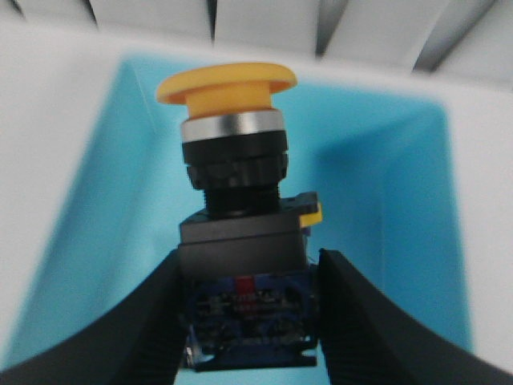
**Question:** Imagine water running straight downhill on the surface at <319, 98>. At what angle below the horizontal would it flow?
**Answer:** Roughly 89 degrees

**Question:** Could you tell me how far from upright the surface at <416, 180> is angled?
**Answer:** Roughly 4 degrees

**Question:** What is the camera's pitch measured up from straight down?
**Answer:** Roughly 24 degrees

